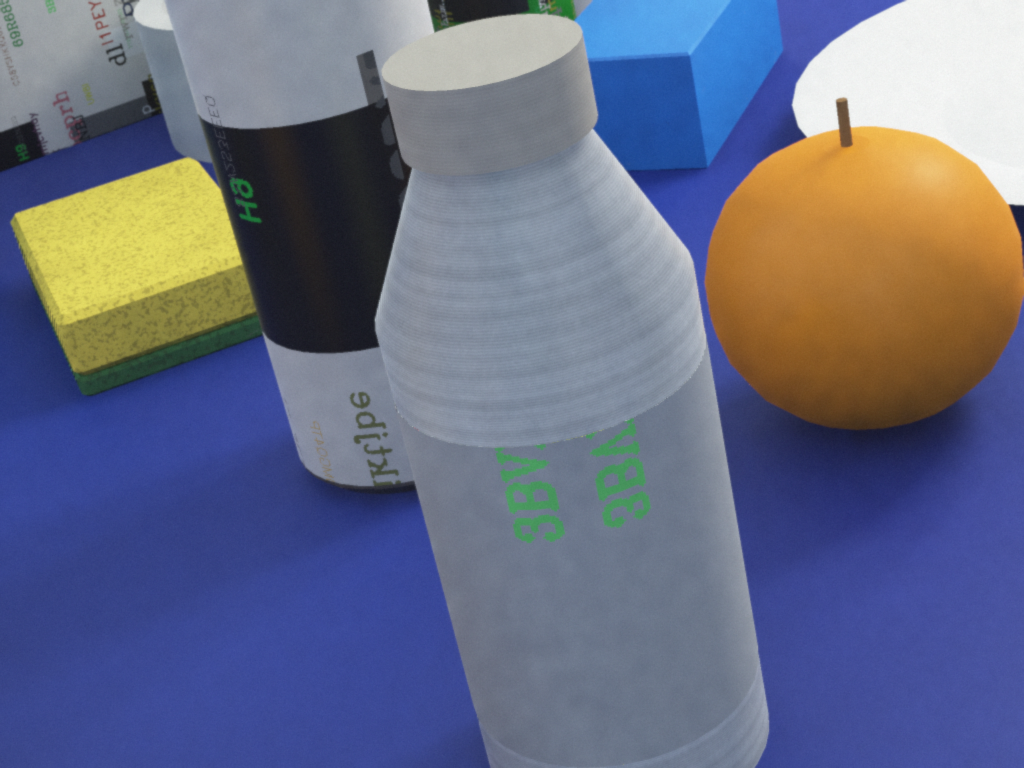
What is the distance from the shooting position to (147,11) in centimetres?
63.9

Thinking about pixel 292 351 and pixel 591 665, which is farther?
pixel 292 351

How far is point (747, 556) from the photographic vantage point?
14.64 inches

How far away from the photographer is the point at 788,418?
16.34 inches

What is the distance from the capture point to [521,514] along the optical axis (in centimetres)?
28.0

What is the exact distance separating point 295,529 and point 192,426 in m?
0.07

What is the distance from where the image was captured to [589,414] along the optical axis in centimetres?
27.1

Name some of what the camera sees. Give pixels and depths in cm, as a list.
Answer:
- sponge (138, 275): 49.7 cm

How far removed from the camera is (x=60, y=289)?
0.50 metres

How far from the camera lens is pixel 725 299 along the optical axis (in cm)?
38.7

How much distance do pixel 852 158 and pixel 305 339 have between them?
122 millimetres

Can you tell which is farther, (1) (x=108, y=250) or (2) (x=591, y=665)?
(1) (x=108, y=250)

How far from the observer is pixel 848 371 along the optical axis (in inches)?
14.71

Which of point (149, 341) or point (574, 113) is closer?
point (574, 113)

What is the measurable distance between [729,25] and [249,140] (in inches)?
8.99

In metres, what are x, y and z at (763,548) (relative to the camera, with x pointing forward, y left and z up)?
(0.373, -0.051, -0.033)

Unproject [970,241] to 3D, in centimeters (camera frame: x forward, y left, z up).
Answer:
(37.0, -9.2, 2.9)

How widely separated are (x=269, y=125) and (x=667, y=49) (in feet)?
0.63
